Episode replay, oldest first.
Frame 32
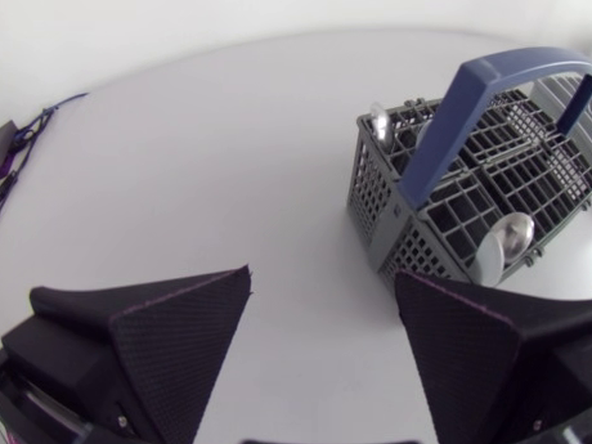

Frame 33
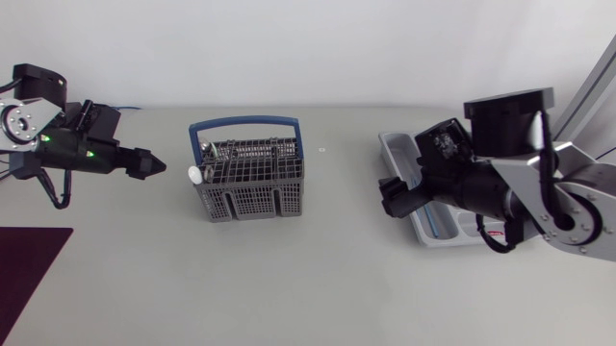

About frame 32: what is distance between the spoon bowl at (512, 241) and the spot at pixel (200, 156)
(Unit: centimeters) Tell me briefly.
The distance is about 33.6 cm.
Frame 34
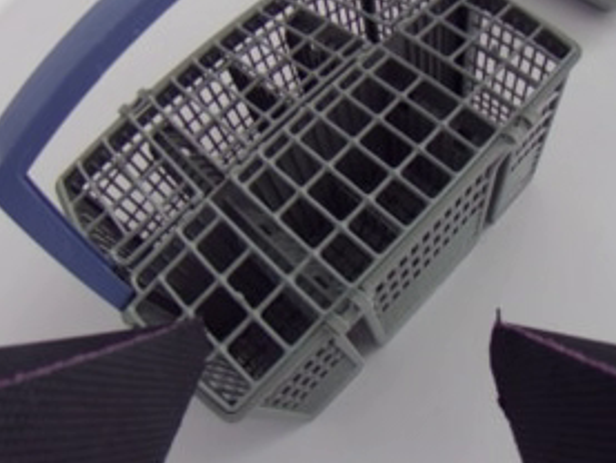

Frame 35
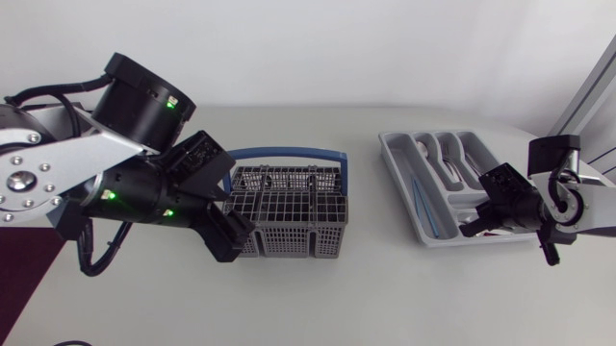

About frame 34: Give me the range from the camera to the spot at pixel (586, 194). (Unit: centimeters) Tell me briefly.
The spot at pixel (586, 194) sits about 33.3 cm away.
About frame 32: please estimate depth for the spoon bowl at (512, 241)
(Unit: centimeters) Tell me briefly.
Roughly 13.8 cm.
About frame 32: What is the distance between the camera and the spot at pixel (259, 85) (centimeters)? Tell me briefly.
The camera is 41.1 cm from the spot at pixel (259, 85).
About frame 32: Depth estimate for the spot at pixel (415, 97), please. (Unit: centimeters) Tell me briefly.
39.1 cm, roughly.
